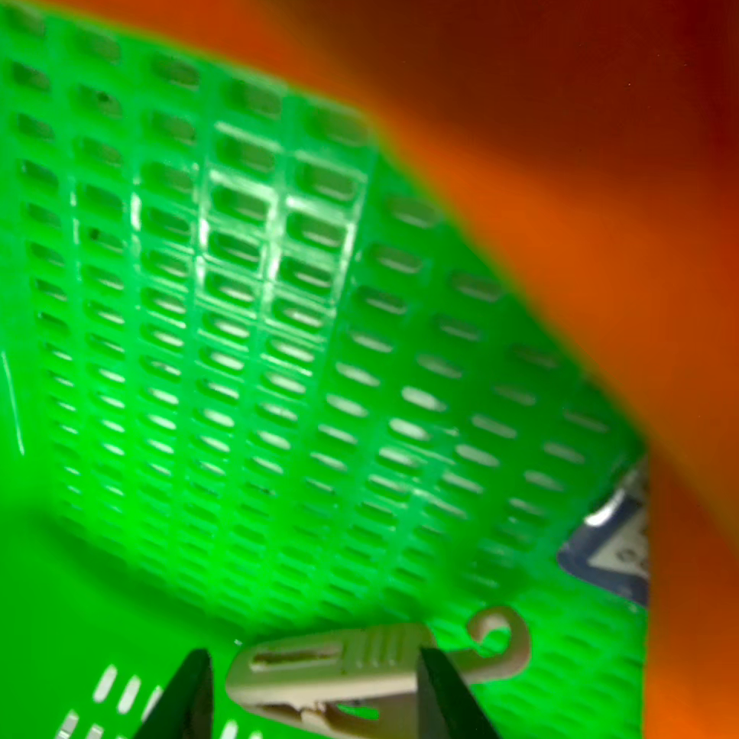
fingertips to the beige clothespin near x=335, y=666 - 2 cm.
